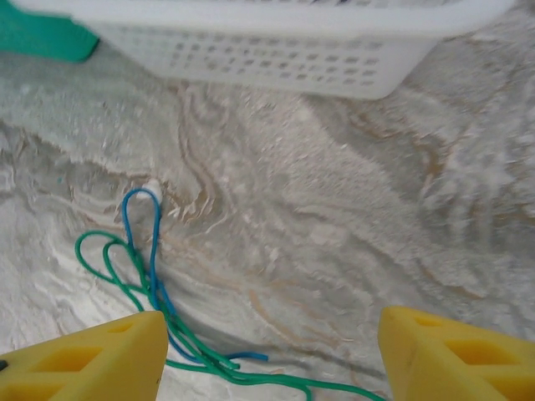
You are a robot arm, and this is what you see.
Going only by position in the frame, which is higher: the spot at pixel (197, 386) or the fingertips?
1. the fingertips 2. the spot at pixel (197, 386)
1

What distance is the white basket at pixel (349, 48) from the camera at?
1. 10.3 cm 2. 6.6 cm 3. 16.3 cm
3

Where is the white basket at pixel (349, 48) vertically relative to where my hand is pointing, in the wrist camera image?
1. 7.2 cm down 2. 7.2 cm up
2

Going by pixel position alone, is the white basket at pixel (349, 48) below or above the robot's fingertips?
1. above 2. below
1

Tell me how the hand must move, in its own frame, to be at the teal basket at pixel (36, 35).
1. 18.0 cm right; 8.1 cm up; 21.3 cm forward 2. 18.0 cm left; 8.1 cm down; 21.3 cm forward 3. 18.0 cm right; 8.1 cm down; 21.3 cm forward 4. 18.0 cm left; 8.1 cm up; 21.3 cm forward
4

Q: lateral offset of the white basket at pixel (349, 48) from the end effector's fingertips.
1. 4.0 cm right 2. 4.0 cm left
1

